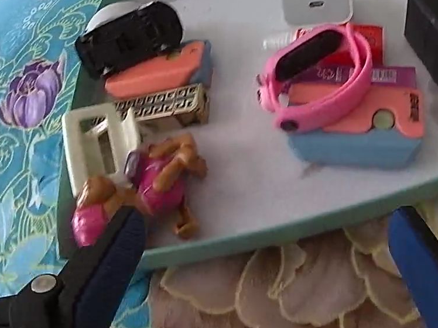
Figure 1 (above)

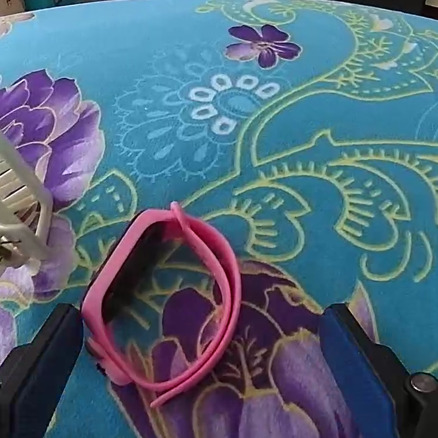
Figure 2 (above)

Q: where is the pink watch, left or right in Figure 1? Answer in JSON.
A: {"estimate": "right"}
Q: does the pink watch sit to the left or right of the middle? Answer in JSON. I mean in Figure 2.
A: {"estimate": "left"}
